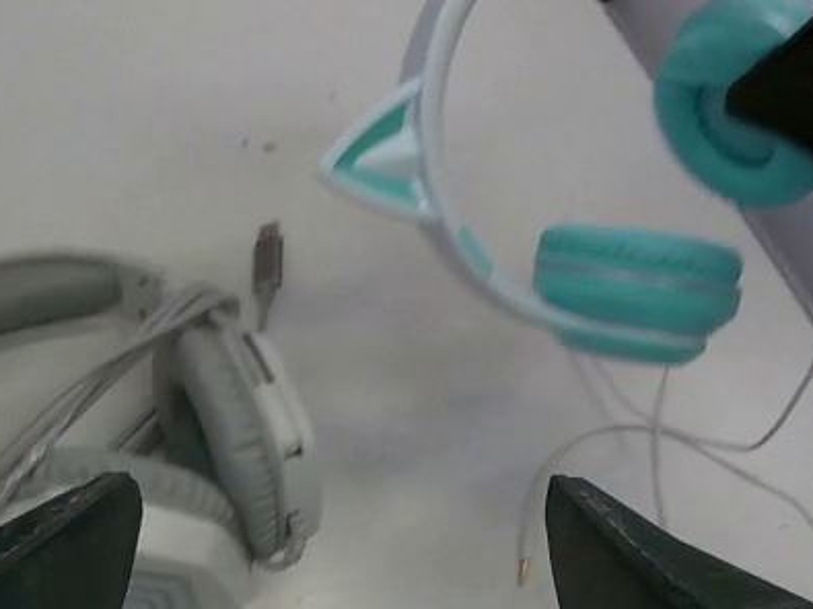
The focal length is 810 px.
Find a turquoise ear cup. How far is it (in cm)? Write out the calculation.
Location: (655, 291)
Opposite edges: (534, 281), (738, 310)
Apparent span = √((738 − 534)² + (310 − 281)²) = 206 px
True span ≈ 8.6 cm
Depth = focal length × true span / apparent span = 810 × 8.6 / 206 = 33.8 cm
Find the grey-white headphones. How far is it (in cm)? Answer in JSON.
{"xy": [233, 496], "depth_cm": 33.0}
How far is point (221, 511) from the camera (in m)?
0.325
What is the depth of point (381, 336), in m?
0.497
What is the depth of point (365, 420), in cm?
46.7
